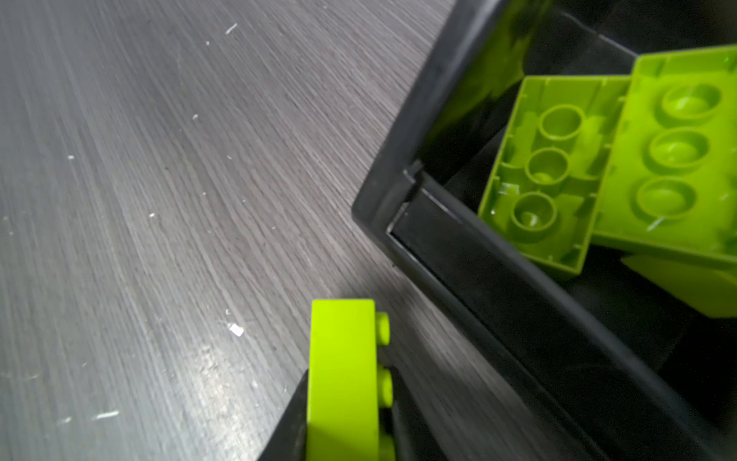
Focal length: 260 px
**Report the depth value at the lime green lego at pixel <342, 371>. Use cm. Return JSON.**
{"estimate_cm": 7.3}

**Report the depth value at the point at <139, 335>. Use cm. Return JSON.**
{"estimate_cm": 11.3}

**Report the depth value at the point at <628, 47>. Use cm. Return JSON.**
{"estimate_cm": 12.2}

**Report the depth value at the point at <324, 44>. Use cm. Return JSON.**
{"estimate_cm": 16.0}

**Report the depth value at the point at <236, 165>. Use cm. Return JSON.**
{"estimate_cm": 13.7}

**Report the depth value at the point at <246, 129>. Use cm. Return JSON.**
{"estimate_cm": 14.4}

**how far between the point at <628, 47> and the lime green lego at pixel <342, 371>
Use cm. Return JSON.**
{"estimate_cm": 18.4}

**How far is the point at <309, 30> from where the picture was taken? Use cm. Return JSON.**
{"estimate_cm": 16.4}

